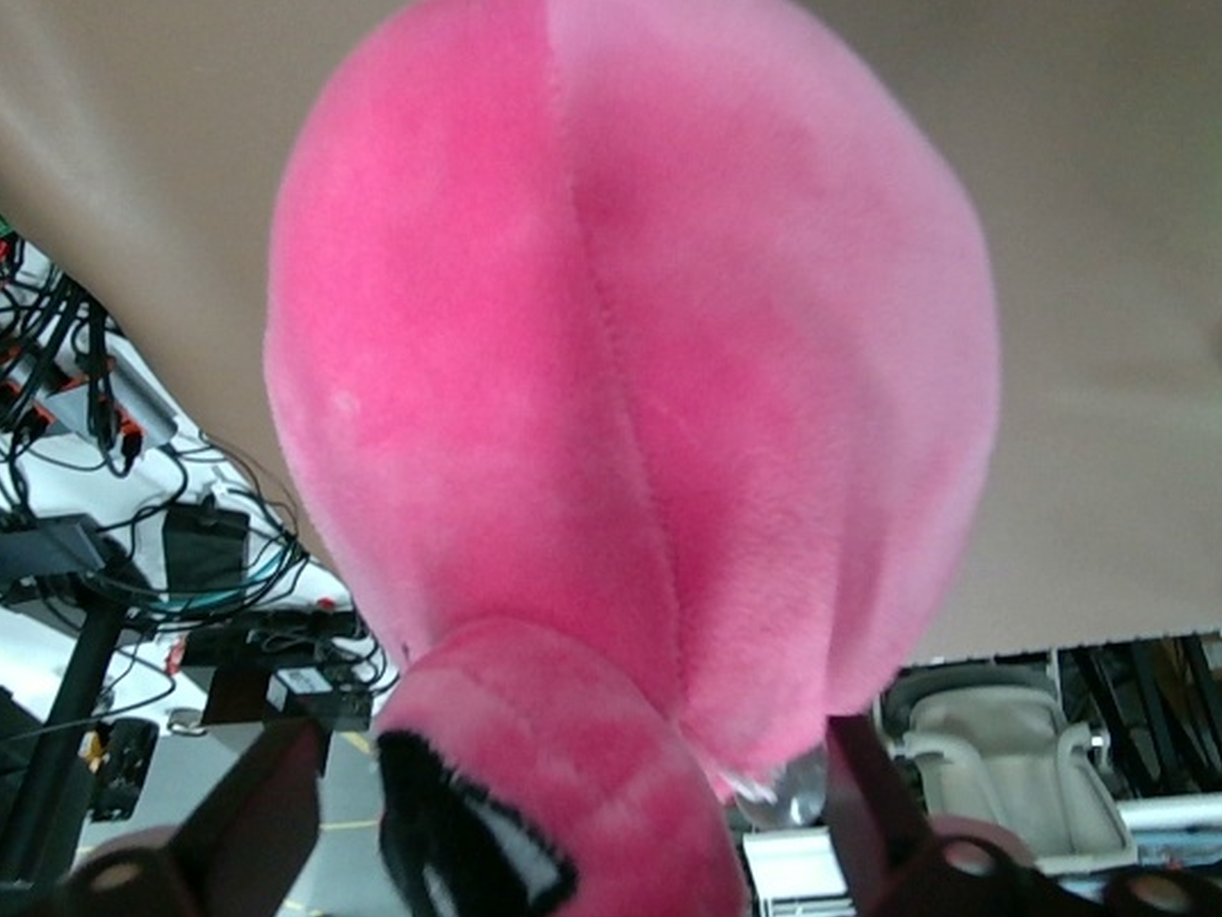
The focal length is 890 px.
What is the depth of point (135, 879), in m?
0.10
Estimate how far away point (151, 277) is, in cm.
67.9
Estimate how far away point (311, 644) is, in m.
1.13
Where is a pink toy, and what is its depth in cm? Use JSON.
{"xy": [632, 368], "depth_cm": 14.6}
